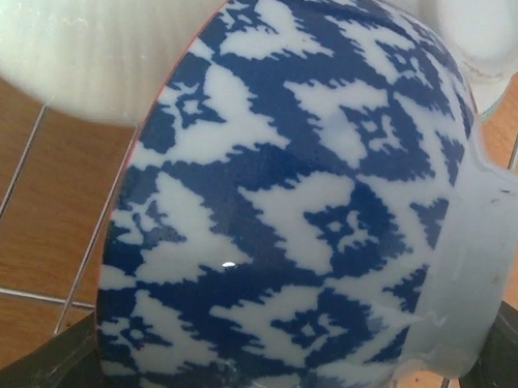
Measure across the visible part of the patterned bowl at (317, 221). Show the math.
True span ~ 6.7 cm
Edge pixels: (129, 160), (507, 276)
Apparent span = sqrt((507 - 129)**2 + (276 - 160)**2) = 395 px
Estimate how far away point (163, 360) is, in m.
0.064
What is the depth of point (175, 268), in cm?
5.9
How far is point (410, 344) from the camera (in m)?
0.070
